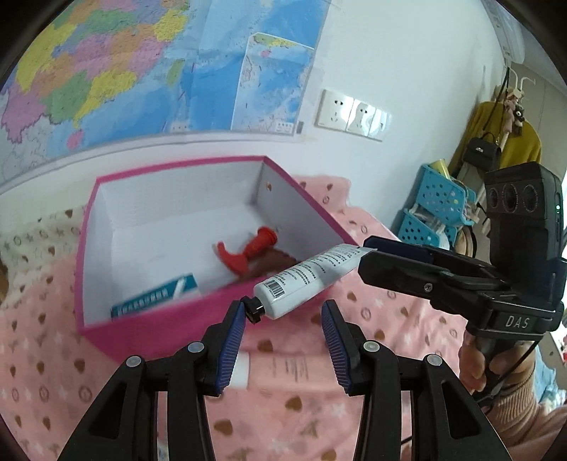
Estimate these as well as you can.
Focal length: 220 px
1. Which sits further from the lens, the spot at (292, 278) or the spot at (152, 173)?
spot at (152, 173)
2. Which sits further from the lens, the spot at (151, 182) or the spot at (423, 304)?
spot at (423, 304)
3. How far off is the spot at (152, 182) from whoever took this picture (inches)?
10.6
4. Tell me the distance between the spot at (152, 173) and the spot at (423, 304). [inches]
18.6
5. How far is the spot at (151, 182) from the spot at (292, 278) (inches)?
10.7
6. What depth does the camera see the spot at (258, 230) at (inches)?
12.8
